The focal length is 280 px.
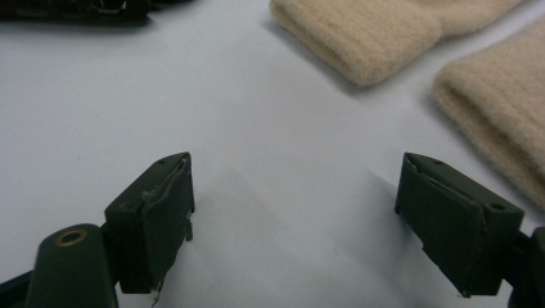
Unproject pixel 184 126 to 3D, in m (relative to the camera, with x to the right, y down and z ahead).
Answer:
(-0.038, -0.012, 0.121)

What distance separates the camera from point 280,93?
0.428 feet

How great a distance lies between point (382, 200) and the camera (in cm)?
10.5

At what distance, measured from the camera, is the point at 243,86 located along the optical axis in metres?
0.13

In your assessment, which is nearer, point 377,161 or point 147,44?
point 377,161

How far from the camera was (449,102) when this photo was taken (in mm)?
118

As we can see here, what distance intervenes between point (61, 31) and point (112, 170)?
0.330ft

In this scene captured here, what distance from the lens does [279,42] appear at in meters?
0.15

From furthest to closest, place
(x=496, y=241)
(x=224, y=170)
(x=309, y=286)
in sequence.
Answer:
1. (x=224, y=170)
2. (x=309, y=286)
3. (x=496, y=241)

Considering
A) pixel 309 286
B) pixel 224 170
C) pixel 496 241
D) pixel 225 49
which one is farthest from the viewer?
pixel 225 49

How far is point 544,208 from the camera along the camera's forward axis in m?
0.10

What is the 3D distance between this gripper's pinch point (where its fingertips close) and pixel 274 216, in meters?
0.02

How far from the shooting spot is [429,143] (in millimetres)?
117

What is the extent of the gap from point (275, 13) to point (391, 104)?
0.249ft

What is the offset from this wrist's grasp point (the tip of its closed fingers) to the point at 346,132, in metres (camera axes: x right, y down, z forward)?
(0.023, -0.015, 0.007)

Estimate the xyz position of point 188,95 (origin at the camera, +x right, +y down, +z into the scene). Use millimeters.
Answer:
(-39, -27, 130)

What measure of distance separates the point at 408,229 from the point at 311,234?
0.04 metres

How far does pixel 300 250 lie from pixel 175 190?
48 mm

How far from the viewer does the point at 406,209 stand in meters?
0.09

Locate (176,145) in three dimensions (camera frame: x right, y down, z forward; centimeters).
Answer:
(-4.0, -0.3, 11.7)

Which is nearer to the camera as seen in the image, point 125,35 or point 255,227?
point 255,227

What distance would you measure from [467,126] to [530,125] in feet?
0.06

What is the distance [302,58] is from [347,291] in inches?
4.21

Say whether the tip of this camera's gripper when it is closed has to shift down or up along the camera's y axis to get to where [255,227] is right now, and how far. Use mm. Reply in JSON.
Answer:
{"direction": "down", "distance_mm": 20}

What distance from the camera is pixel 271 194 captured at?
0.11 m

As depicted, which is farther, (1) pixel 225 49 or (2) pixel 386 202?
(1) pixel 225 49

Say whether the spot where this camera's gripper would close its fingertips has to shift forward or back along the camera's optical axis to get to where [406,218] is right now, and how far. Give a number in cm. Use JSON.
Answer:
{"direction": "back", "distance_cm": 2.1}
